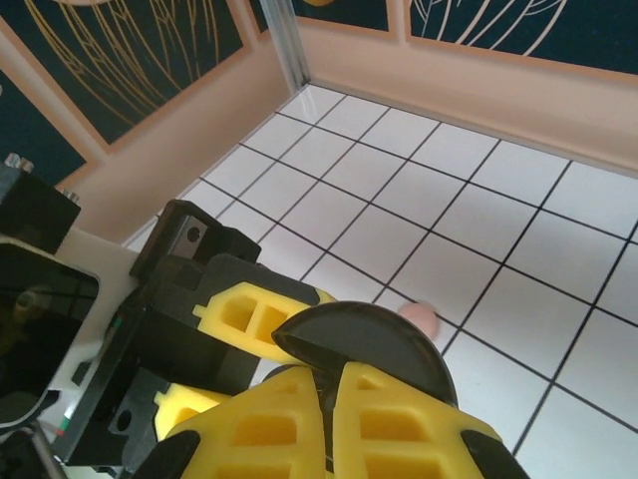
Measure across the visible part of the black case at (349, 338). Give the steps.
Actual size ≈ 3.9 cm
Opposite edges: (287, 321), (445, 364)
Size in the image = √((445 - 287)² + (364 - 321)²) = 164 px
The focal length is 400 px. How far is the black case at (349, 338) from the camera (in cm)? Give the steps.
Distance from the camera = focal length × actual size / size in the image = 400 × 3.9 / 164 = 9.5 cm
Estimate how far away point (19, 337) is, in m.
0.095
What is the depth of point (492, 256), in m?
0.480
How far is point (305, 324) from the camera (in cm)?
9.7
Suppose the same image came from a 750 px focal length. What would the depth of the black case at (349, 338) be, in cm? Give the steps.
Distance from the camera = focal length × actual size / size in the image = 750 × 3.9 / 164 = 17.8 cm
